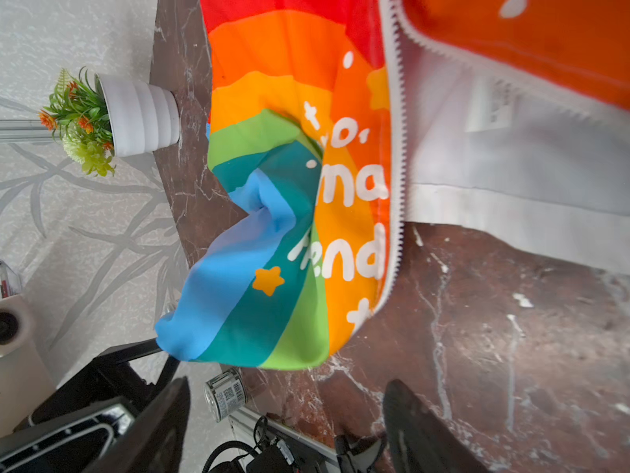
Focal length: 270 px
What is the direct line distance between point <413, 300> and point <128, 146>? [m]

0.490

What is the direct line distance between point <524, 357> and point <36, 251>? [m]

0.817

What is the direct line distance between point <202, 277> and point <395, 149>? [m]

0.145

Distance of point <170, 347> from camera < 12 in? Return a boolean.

true

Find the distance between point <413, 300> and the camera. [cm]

20.9

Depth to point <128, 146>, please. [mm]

425

